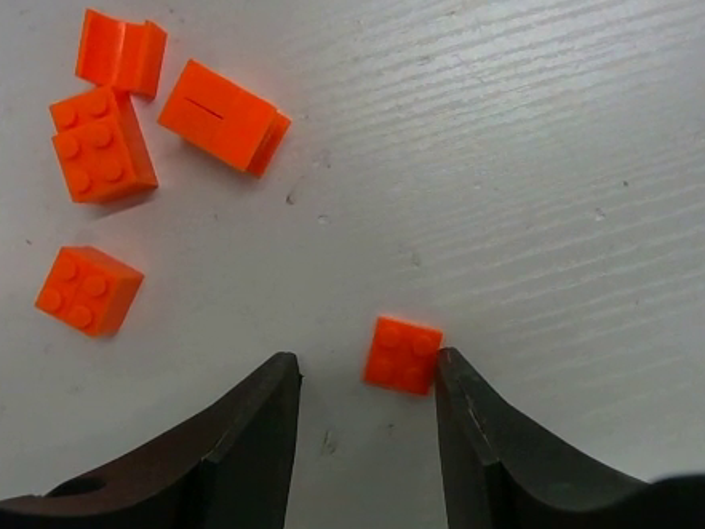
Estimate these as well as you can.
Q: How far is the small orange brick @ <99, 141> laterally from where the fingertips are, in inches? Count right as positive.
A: -2.3
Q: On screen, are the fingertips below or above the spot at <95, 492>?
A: above
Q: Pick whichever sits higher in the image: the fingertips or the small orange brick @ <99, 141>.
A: the small orange brick @ <99, 141>
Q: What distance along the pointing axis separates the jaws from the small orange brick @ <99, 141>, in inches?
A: 1.3
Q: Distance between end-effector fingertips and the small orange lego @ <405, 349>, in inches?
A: 0.4
